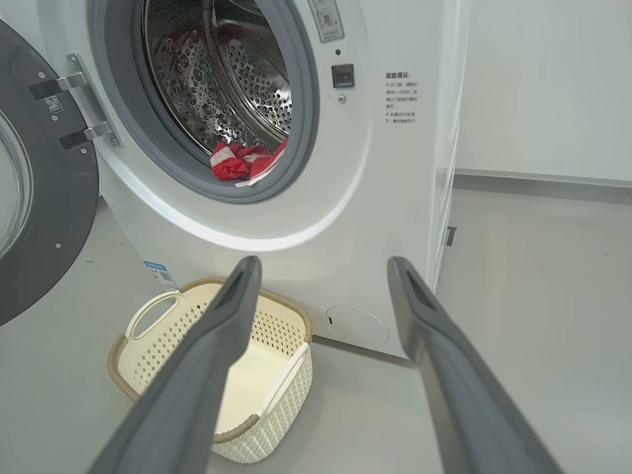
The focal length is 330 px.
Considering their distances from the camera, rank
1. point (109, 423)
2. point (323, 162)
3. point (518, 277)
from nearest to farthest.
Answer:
point (323, 162) → point (109, 423) → point (518, 277)

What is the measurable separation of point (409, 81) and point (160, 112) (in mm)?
411

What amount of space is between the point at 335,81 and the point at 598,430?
0.585 meters

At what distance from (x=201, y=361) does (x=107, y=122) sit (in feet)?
1.854

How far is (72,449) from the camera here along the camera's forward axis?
1.639 ft

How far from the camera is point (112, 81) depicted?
45.5 centimetres

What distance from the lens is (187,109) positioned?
588mm

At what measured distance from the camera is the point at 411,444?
1.495 feet

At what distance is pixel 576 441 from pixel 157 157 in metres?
0.748

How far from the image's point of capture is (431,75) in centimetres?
29.1

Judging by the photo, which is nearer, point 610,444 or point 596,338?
point 610,444

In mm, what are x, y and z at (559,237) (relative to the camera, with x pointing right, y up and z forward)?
(584, 0, 781)

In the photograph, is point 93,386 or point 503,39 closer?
point 93,386

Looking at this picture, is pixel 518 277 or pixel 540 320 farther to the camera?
pixel 518 277

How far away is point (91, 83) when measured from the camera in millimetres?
472

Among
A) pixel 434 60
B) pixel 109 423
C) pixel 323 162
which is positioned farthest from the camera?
pixel 109 423

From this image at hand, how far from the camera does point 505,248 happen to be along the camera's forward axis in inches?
30.71

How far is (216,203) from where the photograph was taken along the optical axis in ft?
1.693

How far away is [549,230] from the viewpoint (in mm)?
810

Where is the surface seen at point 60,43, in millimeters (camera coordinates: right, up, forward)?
(-357, 270, 448)

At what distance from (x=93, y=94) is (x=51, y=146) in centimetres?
10.2

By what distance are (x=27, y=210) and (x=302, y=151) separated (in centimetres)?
38.6

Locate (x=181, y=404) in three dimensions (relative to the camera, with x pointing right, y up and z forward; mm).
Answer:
(-26, -32, 59)
